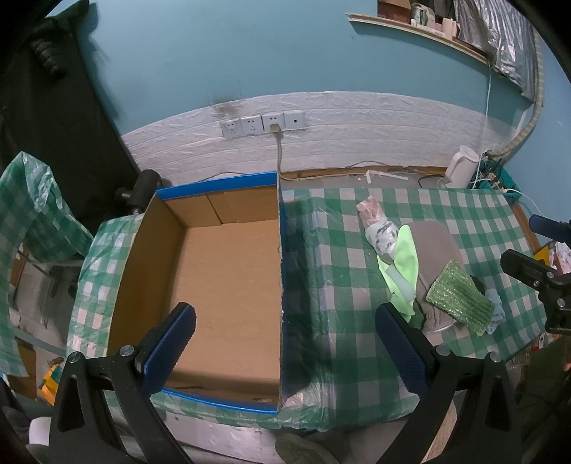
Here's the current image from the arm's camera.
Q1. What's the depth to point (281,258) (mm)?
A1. 235 millimetres

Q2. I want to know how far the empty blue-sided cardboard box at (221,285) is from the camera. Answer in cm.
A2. 35 centimetres

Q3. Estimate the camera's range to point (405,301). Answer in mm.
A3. 291 millimetres

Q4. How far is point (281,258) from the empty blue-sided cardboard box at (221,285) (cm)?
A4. 17 centimetres

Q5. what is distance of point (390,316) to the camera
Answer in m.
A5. 0.09 metres

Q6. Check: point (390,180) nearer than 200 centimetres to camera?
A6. yep

